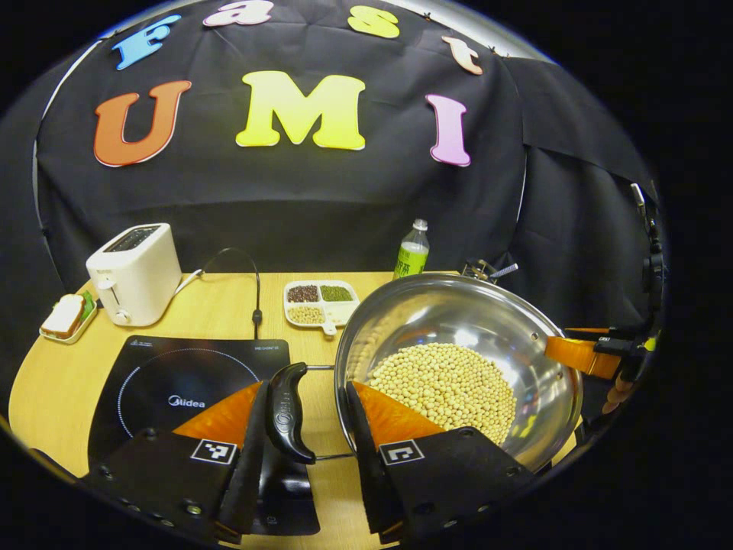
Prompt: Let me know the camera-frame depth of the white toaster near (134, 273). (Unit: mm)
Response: It's about 254 millimeters away.

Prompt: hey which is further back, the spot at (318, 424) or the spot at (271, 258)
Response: The spot at (271, 258) is the farther one.

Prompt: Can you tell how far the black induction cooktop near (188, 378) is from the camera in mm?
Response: 217 millimeters.

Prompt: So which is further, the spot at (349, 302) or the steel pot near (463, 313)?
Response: The spot at (349, 302) is the farther one.

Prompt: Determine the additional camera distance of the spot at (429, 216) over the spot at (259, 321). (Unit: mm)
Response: 323 millimeters farther.

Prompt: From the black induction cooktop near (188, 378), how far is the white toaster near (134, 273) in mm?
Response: I'd say 215 millimeters.

